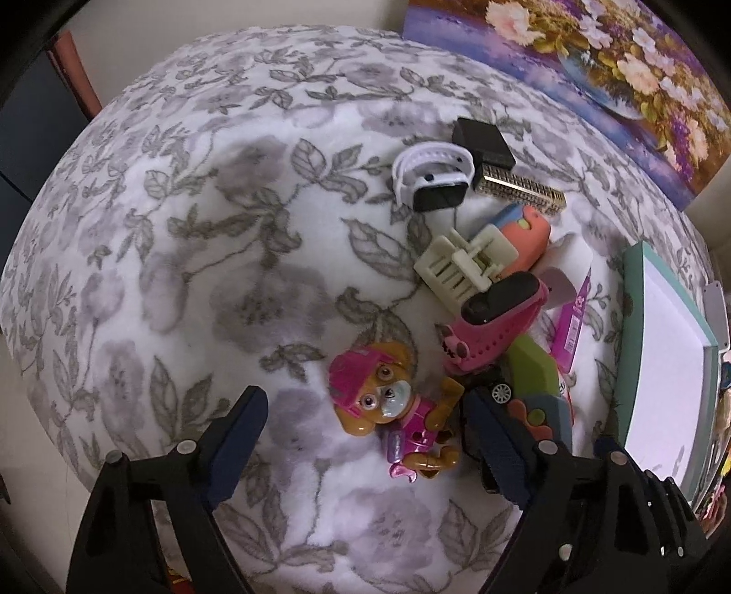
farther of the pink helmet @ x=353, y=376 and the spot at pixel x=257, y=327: the spot at pixel x=257, y=327
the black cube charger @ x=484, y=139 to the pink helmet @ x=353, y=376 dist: 188 mm
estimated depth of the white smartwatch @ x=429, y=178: 144 mm
